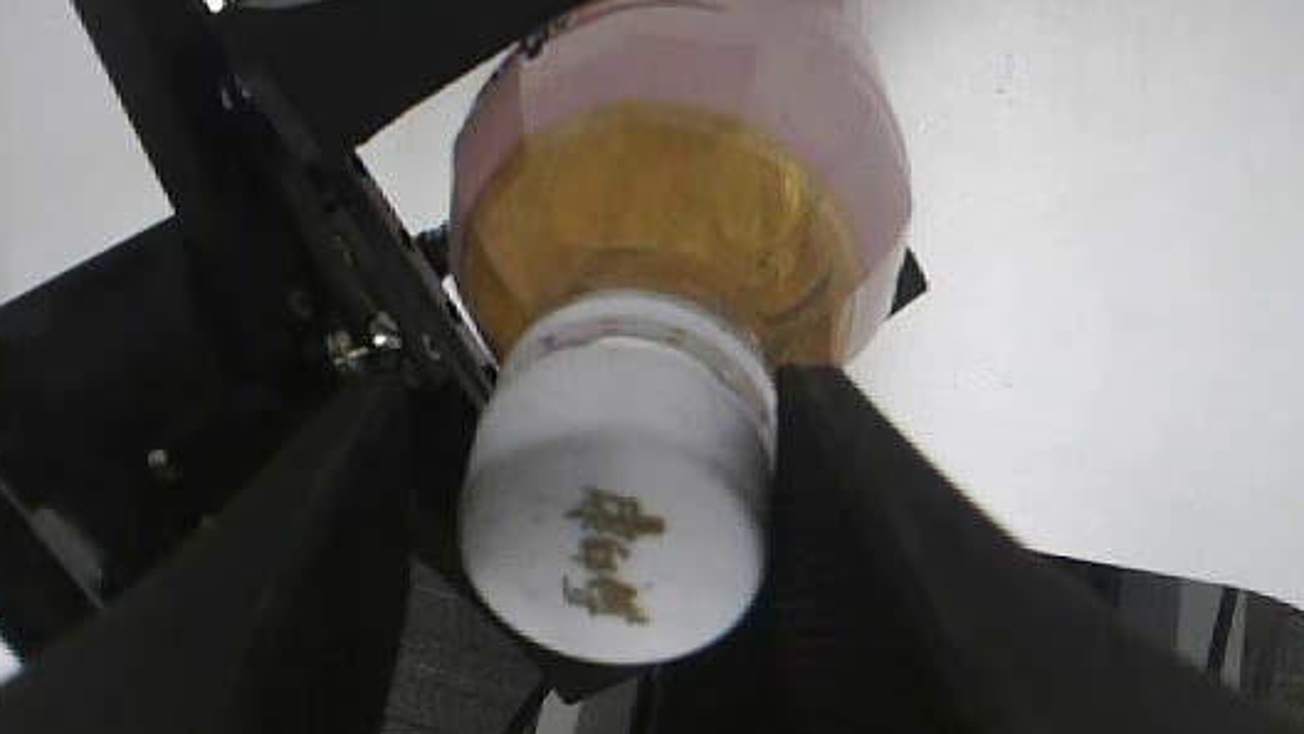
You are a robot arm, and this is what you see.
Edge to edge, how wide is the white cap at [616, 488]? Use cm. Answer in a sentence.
For the white cap at [616, 488], the width is 2.9 cm.
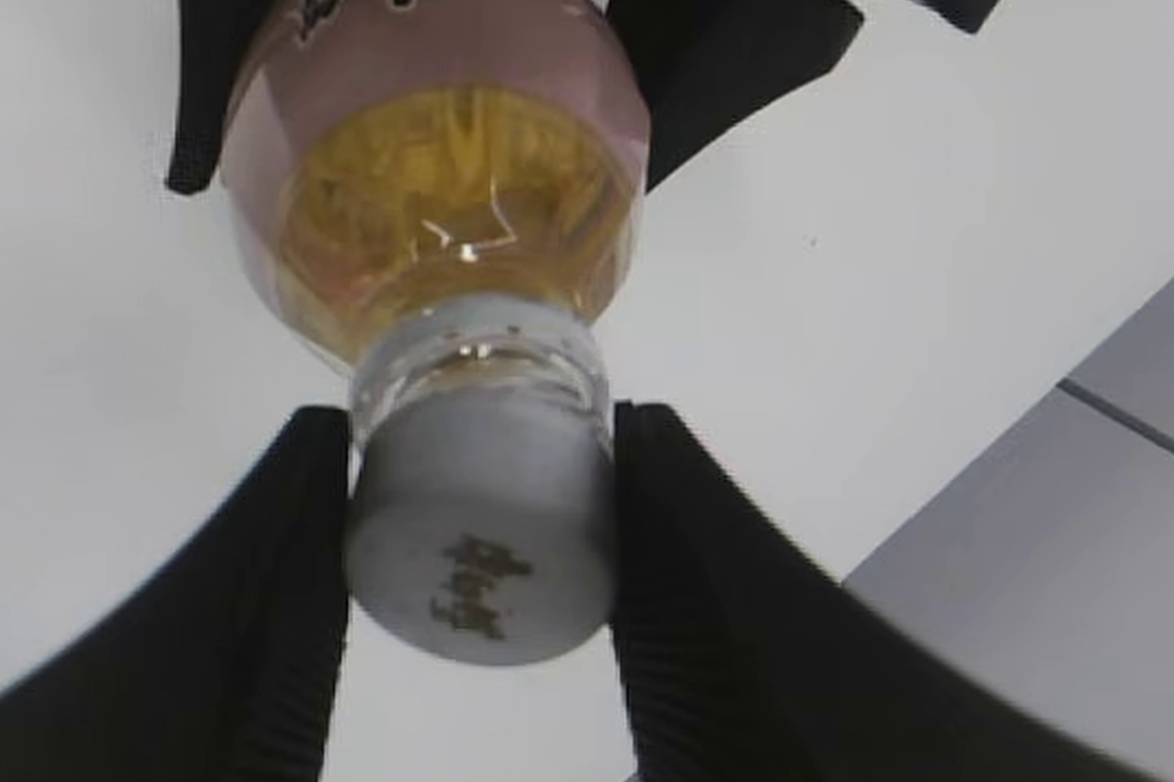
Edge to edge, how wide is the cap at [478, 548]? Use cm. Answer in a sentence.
For the cap at [478, 548], the width is 2.6 cm.
